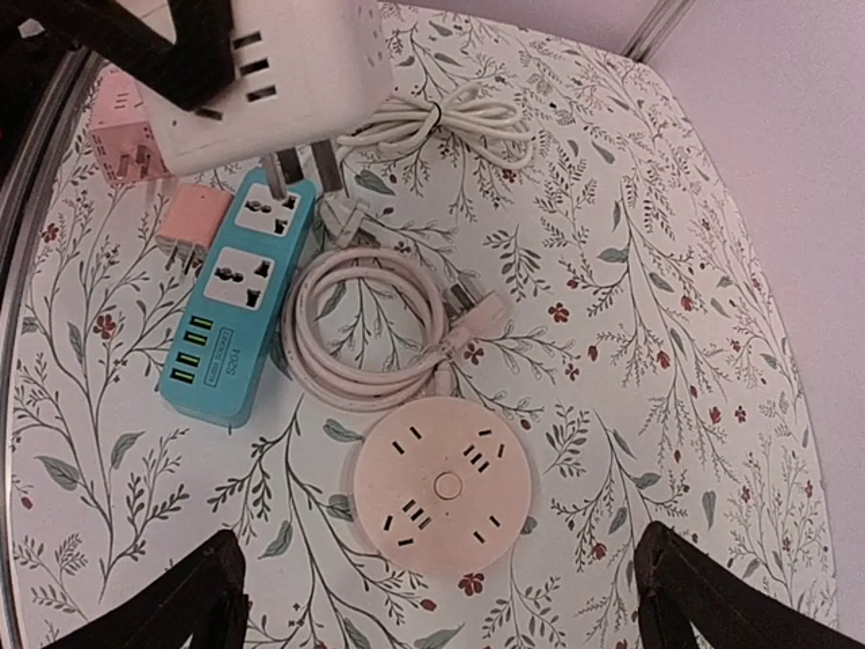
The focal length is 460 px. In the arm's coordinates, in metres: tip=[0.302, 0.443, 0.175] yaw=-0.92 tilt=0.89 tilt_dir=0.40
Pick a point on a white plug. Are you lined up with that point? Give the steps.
White plug: at (311, 60)
Going straight down, the gripper lands at: (355, 532)
Offset right in the picture ≈ -0.039 m
Offset up in the picture ≈ 0.095 m
Picture right, in the arm's axes = (cos(yaw), sin(yaw)) = (cos(-0.92), sin(-0.92)) = (0.606, -0.796)
Picture up, in the arm's axes = (-sin(yaw), cos(yaw)) = (0.796, 0.606)
Move = offset right * picture right + offset up * picture up = -0.039 * (0.606, -0.796) + 0.095 * (0.796, 0.606) = (0.052, 0.089) m
New position = tip + move = (0.302, 0.443) + (0.052, 0.089) = (0.354, 0.532) m
Distance to move = sqrt(0.052^2 + 0.089^2) = 0.103 m
Lined up (within 0.02 m)? 0.103 >= 0.02, so no
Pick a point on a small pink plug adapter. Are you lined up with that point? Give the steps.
Small pink plug adapter: at (191, 223)
Going straight down, the gripper lands at: (355, 532)
Offset right in the picture ≈ -0.113 m
Offset up in the picture ≈ 0.170 m
Picture right, in the arm's axes = (cos(yaw), sin(yaw)) = (cos(-0.92), sin(-0.92)) = (0.606, -0.796)
Picture up, in the arm's axes = (-sin(yaw), cos(yaw)) = (0.796, 0.606)
Move = offset right * picture right + offset up * picture up = -0.113 * (0.606, -0.796) + 0.170 * (0.796, 0.606) = (0.067, 0.193) m
New position = tip + move = (0.302, 0.443) + (0.067, 0.193) = (0.369, 0.636) m
Distance to move = sqrt(0.067^2 + 0.193^2) = 0.204 m
Lined up (within 0.02 m)? 0.204 >= 0.02, so no
